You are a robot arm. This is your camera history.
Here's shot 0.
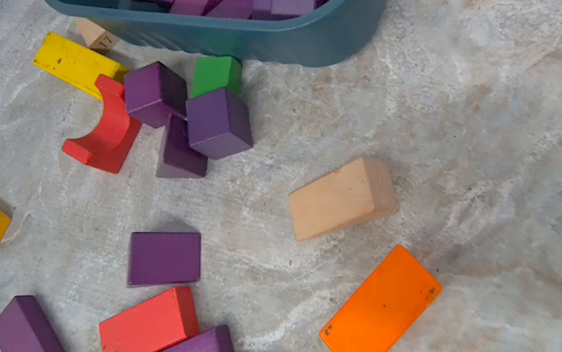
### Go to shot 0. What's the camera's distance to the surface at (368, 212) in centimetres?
I'd say 22.7 centimeters.

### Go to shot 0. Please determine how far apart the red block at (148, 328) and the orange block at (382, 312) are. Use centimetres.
approx 15.6 centimeters

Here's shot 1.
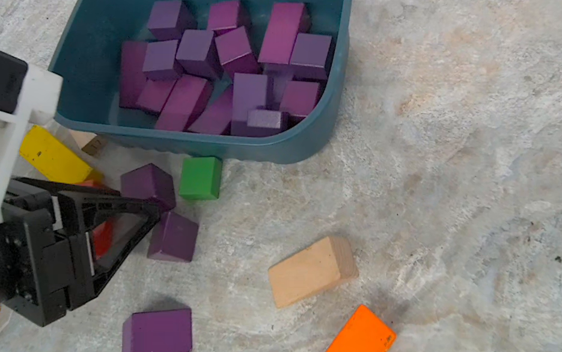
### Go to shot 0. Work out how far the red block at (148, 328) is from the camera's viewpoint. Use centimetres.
Looks like 27.8 centimeters.

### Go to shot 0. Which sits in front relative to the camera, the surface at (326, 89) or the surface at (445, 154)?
That would be the surface at (445, 154).

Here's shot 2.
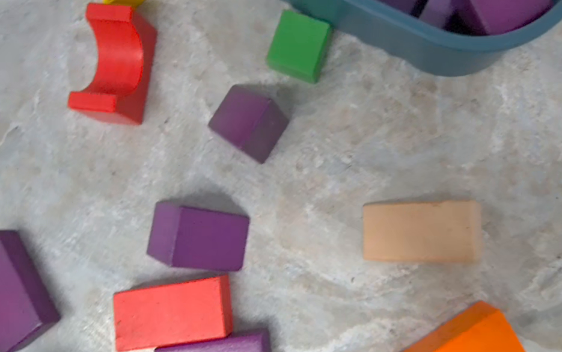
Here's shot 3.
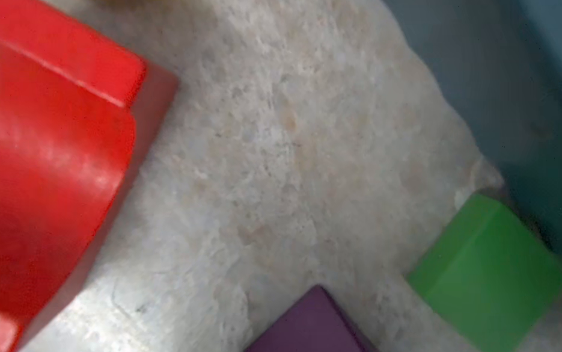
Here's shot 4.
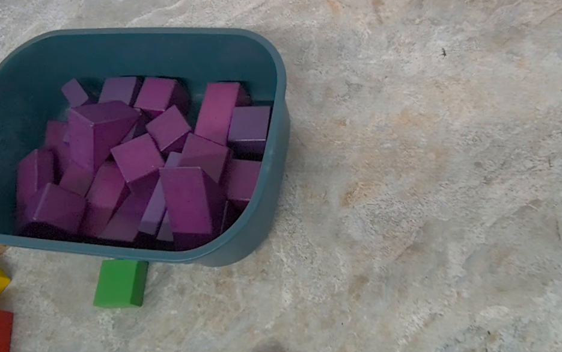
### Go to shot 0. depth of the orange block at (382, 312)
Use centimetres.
It's roughly 20.7 centimeters from the lens.

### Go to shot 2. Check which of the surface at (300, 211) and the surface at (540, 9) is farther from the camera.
The surface at (300, 211).

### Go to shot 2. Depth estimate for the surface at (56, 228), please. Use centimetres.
I'd estimate 26.9 centimeters.

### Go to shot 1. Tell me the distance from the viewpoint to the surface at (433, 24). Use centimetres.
35.4 centimeters.

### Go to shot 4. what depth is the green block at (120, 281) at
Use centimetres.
It's about 31.9 centimeters away.

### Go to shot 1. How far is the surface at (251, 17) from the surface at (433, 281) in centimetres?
About 27.8 centimeters, straight-line.

